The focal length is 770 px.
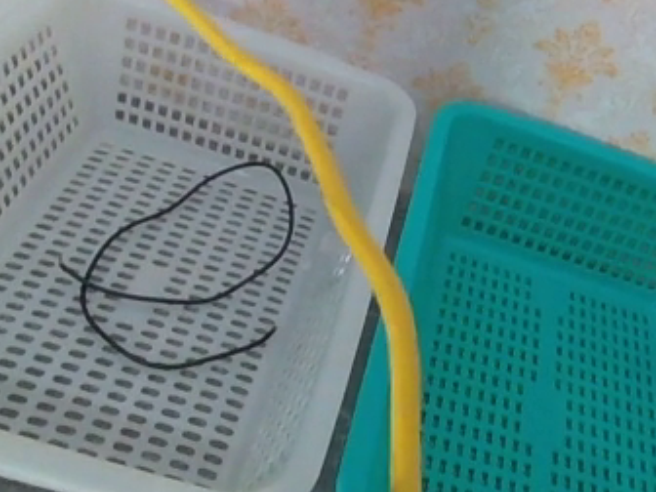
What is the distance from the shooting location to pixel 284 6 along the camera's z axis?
561mm

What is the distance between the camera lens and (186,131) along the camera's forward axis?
58.8cm

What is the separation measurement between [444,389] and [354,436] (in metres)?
0.166

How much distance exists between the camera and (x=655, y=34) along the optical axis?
492 mm

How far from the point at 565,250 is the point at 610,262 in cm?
3.7

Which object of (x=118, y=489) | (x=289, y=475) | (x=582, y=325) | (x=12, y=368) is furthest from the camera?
(x=582, y=325)

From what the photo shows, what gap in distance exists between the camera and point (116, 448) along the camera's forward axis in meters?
0.425

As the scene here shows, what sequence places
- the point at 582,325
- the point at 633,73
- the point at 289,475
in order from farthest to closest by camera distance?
the point at 582,325 → the point at 633,73 → the point at 289,475

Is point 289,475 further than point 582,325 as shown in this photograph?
No

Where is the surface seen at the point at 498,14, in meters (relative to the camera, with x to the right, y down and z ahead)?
(0.117, -0.158, 0.517)

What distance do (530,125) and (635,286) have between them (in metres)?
0.161

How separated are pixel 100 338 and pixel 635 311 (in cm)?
39.4

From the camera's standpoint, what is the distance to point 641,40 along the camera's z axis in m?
0.498

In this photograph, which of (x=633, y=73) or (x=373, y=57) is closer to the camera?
(x=633, y=73)

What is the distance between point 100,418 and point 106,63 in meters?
0.266

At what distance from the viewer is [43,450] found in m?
0.310

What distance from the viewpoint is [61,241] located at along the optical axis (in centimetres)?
51.4

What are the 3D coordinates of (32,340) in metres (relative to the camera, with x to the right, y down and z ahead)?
(-0.170, 0.055, 0.459)

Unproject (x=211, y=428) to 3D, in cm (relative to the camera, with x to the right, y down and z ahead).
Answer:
(-6.5, 10.4, 43.9)

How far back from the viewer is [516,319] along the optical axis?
0.549 metres

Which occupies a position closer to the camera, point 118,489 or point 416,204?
point 118,489

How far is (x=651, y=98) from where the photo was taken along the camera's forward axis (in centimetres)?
52.2

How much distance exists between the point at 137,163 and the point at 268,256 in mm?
125
